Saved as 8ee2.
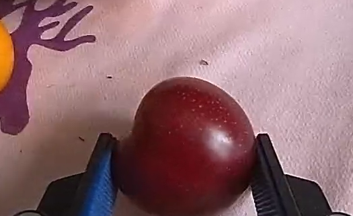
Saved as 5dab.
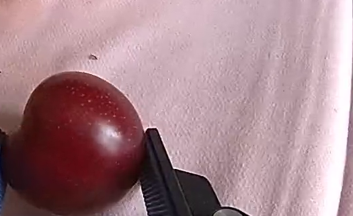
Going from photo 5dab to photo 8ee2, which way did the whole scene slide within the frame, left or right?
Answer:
Right
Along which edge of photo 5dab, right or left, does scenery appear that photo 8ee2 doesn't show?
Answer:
Right
